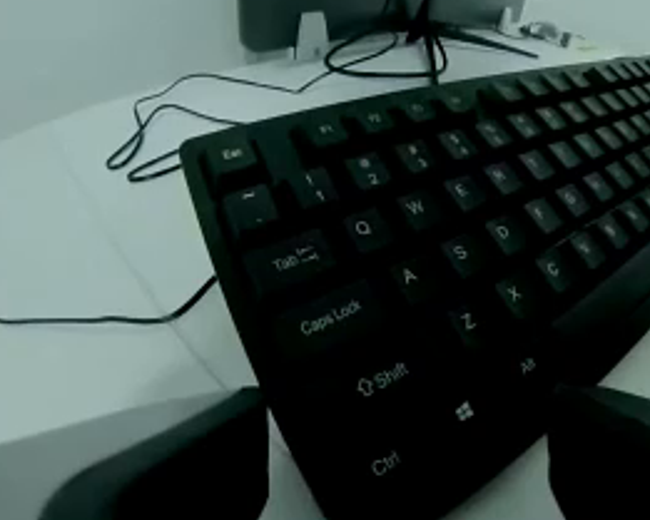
Give an estimate of the distance between point (x=581, y=247) and point (x=618, y=192). Measure in centimeters.
Answer: 4.0
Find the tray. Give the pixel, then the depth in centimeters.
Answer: tray not visible
